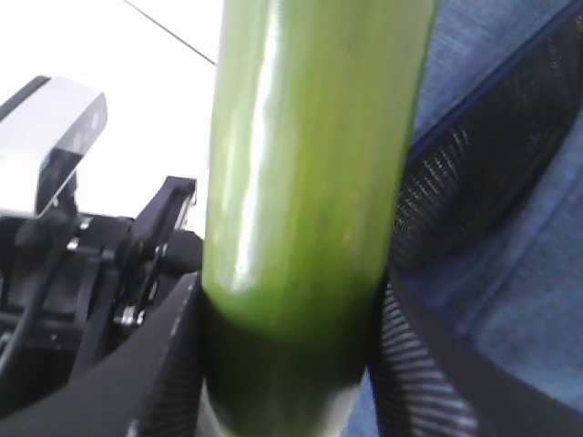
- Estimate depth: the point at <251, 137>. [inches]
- 3.4 inches
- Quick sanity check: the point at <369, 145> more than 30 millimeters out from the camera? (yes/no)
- Yes
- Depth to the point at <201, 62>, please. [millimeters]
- 657 millimeters
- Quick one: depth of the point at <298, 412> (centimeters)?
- 10.1 centimeters
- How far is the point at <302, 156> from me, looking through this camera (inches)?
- 3.3 inches
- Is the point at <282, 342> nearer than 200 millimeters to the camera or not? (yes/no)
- Yes
